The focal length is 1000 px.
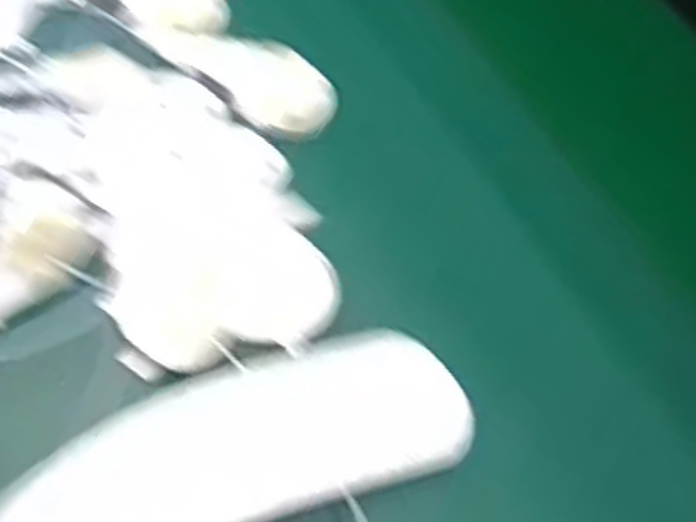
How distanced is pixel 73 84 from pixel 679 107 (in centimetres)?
44.0

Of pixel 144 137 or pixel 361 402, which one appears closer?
pixel 361 402

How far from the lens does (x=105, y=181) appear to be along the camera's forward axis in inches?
18.36

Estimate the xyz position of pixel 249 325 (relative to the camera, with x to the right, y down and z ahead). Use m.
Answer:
(-0.044, 0.028, 0.448)

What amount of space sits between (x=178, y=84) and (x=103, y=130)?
47 mm

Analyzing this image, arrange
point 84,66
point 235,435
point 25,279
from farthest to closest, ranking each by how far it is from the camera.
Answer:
point 84,66 → point 25,279 → point 235,435

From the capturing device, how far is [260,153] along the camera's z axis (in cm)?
48.9

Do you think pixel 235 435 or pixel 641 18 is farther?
pixel 641 18

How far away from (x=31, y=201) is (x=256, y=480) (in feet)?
0.515

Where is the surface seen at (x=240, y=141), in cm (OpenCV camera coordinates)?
(-5.3, -5.9, 49.2)

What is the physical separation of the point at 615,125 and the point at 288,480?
45.3 cm

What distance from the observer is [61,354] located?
44.0 cm

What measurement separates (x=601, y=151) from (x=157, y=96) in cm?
38.6

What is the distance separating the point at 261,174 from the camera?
0.483 m

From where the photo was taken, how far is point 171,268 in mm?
452

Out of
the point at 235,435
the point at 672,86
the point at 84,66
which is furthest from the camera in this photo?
the point at 672,86

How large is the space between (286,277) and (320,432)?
0.077m

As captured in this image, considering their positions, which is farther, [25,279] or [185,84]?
[185,84]

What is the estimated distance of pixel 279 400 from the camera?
423mm

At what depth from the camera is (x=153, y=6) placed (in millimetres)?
532

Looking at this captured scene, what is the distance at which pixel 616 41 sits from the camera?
0.743 meters

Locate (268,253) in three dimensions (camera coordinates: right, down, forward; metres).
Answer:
(-0.037, -0.004, 0.467)

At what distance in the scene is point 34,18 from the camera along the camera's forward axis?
0.525 metres
